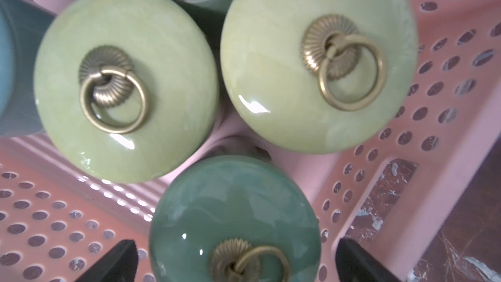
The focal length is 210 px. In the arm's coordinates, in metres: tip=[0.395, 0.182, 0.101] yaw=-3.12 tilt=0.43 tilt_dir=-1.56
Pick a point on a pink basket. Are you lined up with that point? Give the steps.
Pink basket: at (32, 220)
Spot straight below the gripper: (236, 250)
Gap right in the image ≈ -0.139 m
Gap up in the image ≈ -0.011 m, ignoring height (the point only appears above the landing spot because of the viewpoint)
Image right, in the arm's axes = (cos(yaw), sin(yaw)) = (cos(-3.12), sin(-3.12)) = (-1.000, -0.022)
Image up, in the arm's axes = (-sin(yaw), cos(yaw)) = (0.022, -1.000)
Move = gap right × image right + gap up × image up = -0.139 × (-1.000, -0.022) + (-0.011) × (0.022, -1.000) = (0.139, 0.014) m
Target = tip + move = (0.395, 0.182) + (0.139, 0.014) = (0.534, 0.196) m
Distance to move = √(0.139² + 0.014²) = 0.140 m
Lined up (within 0.02 m)? 0.140 ≥ 0.02, so no
